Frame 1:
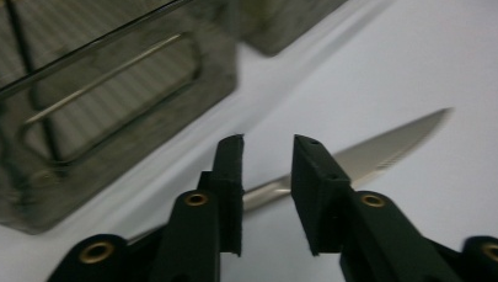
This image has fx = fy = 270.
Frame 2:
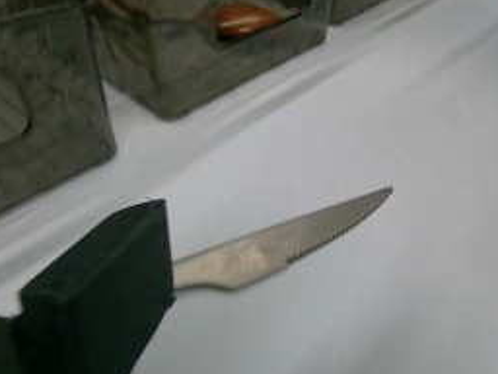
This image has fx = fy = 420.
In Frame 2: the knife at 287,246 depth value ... 186 millimeters.
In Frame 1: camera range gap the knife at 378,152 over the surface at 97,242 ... 102 millimeters.
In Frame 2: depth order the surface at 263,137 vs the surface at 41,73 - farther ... The surface at 263,137.
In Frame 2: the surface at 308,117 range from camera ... 251 millimeters.
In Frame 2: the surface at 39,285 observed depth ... 67 millimeters.
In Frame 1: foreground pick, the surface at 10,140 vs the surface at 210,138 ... The surface at 10,140.
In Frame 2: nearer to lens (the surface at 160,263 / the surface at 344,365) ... The surface at 160,263.
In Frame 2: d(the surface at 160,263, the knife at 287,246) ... 101 millimeters.
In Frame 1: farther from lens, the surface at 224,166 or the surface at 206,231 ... The surface at 224,166.
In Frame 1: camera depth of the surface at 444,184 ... 152 millimeters.
